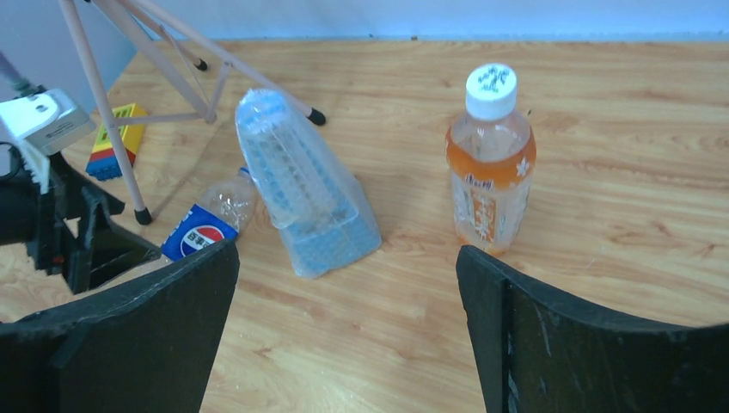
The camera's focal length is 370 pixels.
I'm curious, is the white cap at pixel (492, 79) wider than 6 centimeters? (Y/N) N
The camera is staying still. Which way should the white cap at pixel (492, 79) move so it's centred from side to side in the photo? left
